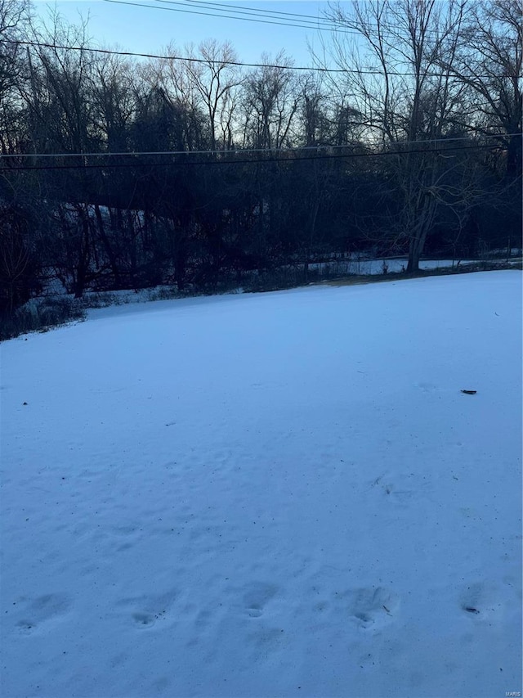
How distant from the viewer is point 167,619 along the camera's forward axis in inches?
111

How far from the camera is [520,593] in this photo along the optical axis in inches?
114

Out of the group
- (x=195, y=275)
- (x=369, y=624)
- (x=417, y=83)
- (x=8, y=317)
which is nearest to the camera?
(x=369, y=624)

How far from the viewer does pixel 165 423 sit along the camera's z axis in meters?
5.59

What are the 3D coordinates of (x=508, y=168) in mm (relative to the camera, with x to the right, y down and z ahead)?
(15079, -11016, 29641)

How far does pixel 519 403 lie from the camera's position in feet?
18.1

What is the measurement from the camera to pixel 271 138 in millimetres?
32094

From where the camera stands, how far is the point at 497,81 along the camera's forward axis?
2717 centimetres

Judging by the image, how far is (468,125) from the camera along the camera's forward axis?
25.3 m

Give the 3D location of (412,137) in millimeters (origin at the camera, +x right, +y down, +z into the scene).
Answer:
(7161, -10052, 23078)

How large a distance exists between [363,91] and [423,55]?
313 cm

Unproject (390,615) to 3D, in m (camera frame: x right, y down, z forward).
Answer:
(0.74, 1.52, 2.78)

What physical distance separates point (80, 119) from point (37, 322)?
15.2 metres

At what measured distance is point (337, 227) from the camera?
30.2 m

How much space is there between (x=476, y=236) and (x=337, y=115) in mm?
11897

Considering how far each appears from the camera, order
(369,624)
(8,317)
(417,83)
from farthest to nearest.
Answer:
(417,83)
(8,317)
(369,624)

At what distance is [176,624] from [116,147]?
27.1 metres

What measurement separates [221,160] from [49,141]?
925 cm

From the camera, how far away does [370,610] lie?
9.29 ft

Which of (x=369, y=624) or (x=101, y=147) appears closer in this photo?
(x=369, y=624)

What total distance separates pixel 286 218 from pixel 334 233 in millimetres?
3165

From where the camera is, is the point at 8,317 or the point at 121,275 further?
the point at 121,275

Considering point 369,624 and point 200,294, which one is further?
point 200,294
